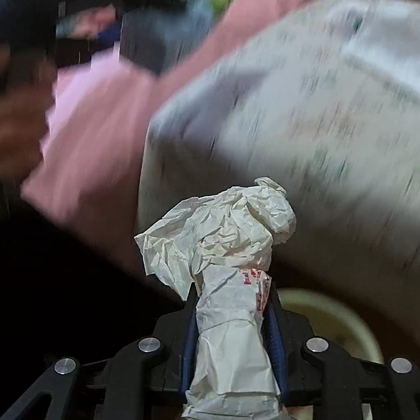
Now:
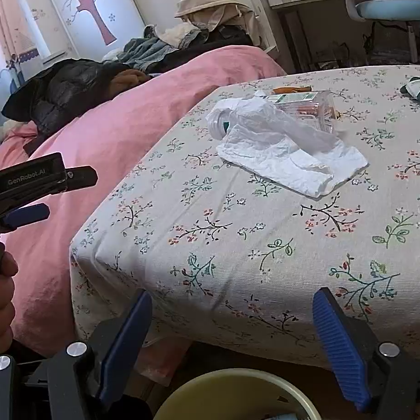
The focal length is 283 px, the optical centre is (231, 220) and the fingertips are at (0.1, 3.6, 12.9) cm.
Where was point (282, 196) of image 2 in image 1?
out of view
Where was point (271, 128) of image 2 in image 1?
[414, 39]
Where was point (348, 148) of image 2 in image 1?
out of view
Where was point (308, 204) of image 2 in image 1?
out of view
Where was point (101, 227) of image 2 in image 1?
[192, 105]
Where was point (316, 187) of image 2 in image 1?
out of view
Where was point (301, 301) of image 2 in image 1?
out of view
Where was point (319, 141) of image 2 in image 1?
out of view
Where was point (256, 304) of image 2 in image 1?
[387, 233]
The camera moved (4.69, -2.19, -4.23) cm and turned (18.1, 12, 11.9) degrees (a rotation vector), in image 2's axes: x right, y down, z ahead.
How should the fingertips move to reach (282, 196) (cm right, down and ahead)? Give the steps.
Same point in image 1: out of view, so can't triangulate
Estimated depth ≈ 25.6 cm
Right of the camera ≈ 4.8 cm
Down from the camera ≈ -2.2 cm
Offset = (right, down, depth) − fingertips = (4.8, -2.2, 25.6) − (0.1, 3.6, 12.9) = (4.7, -5.8, 12.7) cm
Between the fingers? no
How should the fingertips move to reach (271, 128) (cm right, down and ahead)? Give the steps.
Same point in image 1: (414, 39)
Lens distortion: too large to triangulate
Estimated depth ≈ 29.3 cm
Right of the camera ≈ 4.3 cm
Down from the camera ≈ -10.0 cm
Offset = (right, down, depth) − fingertips = (4.3, -10.0, 29.3) − (0.1, 3.6, 12.9) = (4.2, -13.6, 16.4) cm
Between the fingers? no
